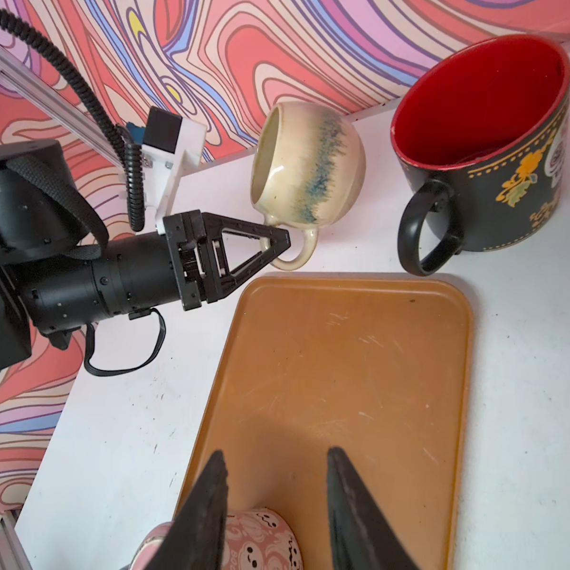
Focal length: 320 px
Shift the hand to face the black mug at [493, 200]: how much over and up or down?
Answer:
Right 156 mm, up 37 mm.
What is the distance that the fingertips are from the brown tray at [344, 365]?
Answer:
About 233 mm.
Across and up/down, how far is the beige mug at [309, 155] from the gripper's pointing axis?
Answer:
Right 33 mm, up 60 mm.
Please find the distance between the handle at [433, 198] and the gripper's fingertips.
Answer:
About 195 mm.
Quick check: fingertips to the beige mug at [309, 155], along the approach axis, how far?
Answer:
About 196 mm.
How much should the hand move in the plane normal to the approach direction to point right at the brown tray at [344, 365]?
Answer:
Right 76 mm, down 121 mm.
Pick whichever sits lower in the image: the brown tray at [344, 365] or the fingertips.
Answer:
The fingertips.
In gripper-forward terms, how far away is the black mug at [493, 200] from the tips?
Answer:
About 156 mm.
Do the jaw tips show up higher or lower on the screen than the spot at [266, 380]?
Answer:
Lower.
